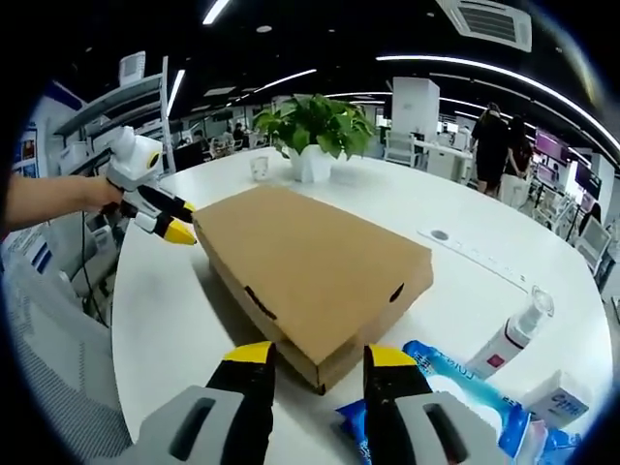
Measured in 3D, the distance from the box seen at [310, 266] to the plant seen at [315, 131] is 50.9 centimetres.
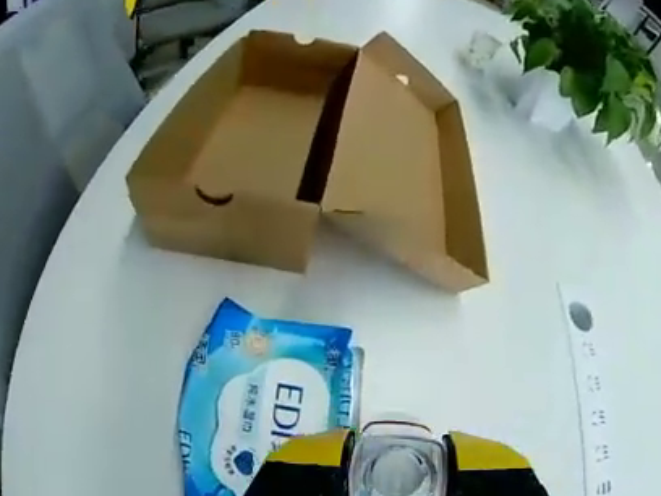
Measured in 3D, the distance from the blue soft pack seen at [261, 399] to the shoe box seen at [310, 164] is 25.4 centimetres.
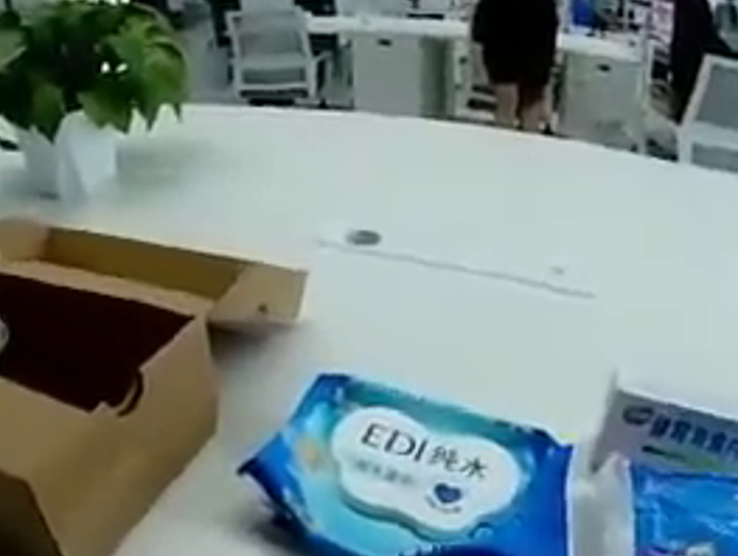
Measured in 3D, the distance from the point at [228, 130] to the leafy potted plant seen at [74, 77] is 42.1 centimetres.
